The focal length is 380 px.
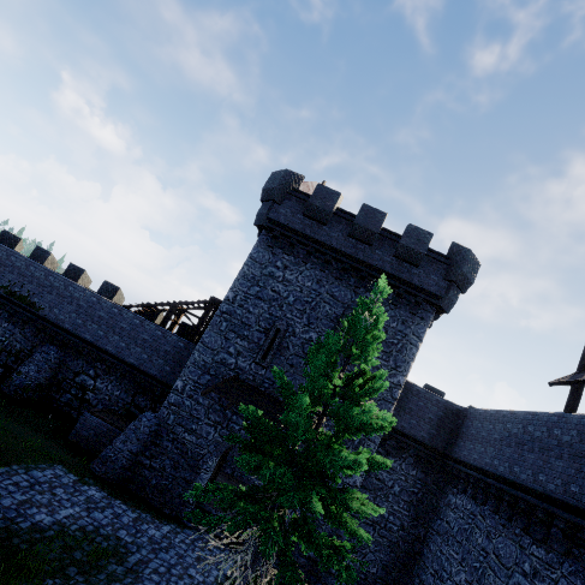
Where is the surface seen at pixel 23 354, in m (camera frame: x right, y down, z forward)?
(-15.68, 3.67, 22.94)

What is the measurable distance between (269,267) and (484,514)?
1417 cm

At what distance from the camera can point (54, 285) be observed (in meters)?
23.5

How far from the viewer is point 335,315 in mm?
19034

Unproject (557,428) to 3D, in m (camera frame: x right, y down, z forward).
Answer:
(8.38, 4.29, 11.71)

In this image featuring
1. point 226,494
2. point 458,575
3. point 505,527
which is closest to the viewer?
point 226,494

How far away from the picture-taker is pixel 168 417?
1810cm

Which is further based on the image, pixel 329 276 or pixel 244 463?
pixel 329 276

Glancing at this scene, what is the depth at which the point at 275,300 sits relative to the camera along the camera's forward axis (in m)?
19.4

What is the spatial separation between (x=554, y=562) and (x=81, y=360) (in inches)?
922

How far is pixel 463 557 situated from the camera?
1427 centimetres

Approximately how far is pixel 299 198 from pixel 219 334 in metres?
8.15

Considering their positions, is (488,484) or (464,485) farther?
(464,485)

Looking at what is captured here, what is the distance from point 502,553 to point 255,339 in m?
12.7

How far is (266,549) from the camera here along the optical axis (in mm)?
7816

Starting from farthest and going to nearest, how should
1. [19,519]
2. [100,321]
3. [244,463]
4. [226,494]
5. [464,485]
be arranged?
1. [100,321]
2. [464,485]
3. [19,519]
4. [226,494]
5. [244,463]

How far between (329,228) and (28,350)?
18.9m

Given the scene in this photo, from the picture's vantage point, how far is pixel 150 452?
17.5 m

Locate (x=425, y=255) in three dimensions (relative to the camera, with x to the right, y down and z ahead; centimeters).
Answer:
(671, -186, 1912)

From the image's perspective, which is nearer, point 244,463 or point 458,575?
point 244,463

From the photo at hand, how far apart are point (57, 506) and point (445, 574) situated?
14.7 metres

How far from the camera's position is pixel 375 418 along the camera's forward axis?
928 cm

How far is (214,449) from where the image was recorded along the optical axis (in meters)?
17.6
